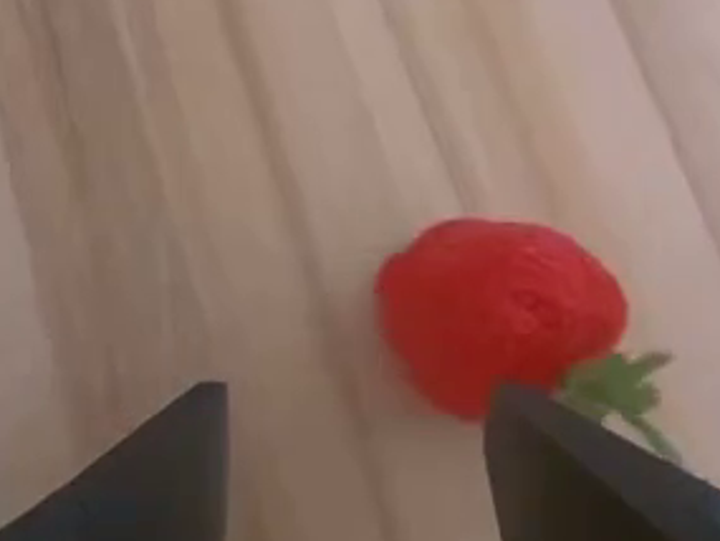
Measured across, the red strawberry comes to 1.5 inches.
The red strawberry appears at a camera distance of 5.4 inches.
